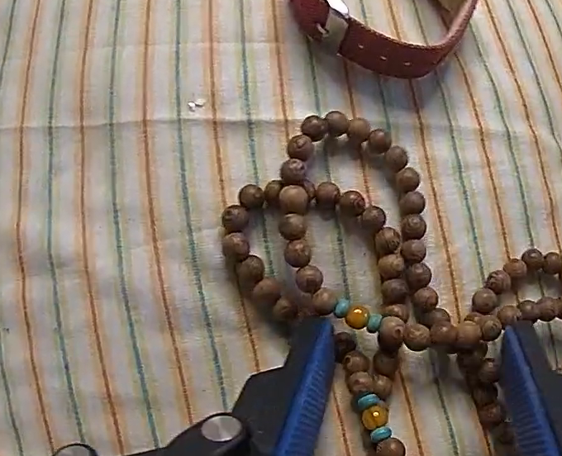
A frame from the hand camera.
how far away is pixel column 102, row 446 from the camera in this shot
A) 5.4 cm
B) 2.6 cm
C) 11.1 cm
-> C
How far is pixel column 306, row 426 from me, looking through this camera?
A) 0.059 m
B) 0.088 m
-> B
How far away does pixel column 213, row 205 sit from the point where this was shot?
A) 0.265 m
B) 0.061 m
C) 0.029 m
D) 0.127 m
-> D
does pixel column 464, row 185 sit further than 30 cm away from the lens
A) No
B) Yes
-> A
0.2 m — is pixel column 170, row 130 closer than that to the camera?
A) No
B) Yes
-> B
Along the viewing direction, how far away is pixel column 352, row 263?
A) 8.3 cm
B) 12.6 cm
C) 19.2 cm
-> B
